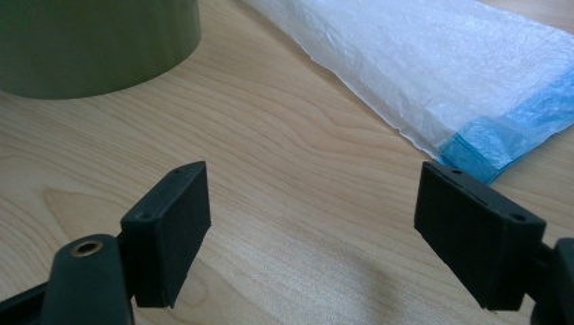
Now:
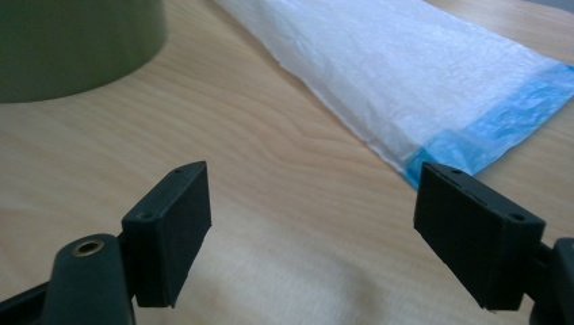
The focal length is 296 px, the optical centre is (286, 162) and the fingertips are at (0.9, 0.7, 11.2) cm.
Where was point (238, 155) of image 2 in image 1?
[272, 143]
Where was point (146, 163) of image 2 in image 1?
[185, 151]
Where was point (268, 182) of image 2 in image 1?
[302, 168]
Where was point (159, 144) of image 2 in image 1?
[196, 134]
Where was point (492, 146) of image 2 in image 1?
[532, 133]
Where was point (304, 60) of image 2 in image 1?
[334, 53]
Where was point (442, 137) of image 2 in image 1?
[478, 123]
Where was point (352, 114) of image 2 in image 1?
[383, 103]
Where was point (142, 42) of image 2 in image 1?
[179, 41]
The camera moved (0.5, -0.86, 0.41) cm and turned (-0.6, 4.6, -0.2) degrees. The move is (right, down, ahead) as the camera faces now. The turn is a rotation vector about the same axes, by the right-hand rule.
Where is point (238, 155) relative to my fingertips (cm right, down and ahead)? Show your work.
In image 1: (272, 143)
Lens distortion: small
With the camera's turn undone = (272, 143) rotated by (0.6, -4.6, 0.2) degrees = (248, 140)
Parallax in y = 140 − 155 = -15 px
Pixels from centre = 140 − 162 = -22 px
Depth = (focal length × move down − pixels from centre × move ahead) ÷ parallax = (296 × (-0.86) − (-22) × 0.41) ÷ (-15) = (-254.56 − (-9.02)) ÷ (-15) = -245.54 ÷ (-15) = 16.4 cm
Right of the camera = (x − centre x) × depth ÷ focal length = (238 − 286) × 16.4 ÷ 296 = -2.7 cm
Down from the camera = (y − centre y) × depth ÷ focal length = (155 − 162) × 16.4 ÷ 296 = -0.4 cm
Offset = (right, down, depth) − fingertips = (-2.7, -0.4, 16.4) − (0.9, 0.7, 11.2) = (-3.6, -1.1, 5.2) cm
Is that point where the fingertips would close? no
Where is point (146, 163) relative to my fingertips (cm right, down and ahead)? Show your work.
In image 1: (185, 151)
Lens distortion: small
With the camera's turn undone = (185, 151) rotated by (0.6, -4.6, 0.2) degrees = (158, 147)
Parallax in y = 147 − 163 = -16 px
Pixels from centre = 147 − 162 = -15 px
Depth = (focal length × move down − pixels from centre × move ahead) ÷ parallax = (296 × (-0.86) − (-15) × 0.41) ÷ (-16) = (-254.56 − (-6.15)) ÷ (-16) = -248.41 ÷ (-16) = 15.5 cm
Right of the camera = (x − centre x) × depth ÷ focal length = (146 − 286) × 15.5 ÷ 296 = -7.3 cm
Down from the camera = (y − centre y) × depth ÷ focal length = (163 − 162) × 15.5 ÷ 296 = 0.1 cm
Offset = (right, down, depth) − fingertips = (-7.3, 0.1, 15.5) − (0.9, 0.7, 11.2) = (-8.2, -0.6, 4.3) cm
Is that point where the fingertips would close? no
